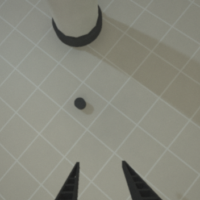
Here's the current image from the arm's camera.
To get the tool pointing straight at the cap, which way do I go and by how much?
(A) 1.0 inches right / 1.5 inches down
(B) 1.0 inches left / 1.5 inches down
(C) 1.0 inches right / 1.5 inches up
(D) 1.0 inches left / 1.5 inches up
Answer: D
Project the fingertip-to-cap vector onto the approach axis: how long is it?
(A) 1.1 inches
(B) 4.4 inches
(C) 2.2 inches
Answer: B
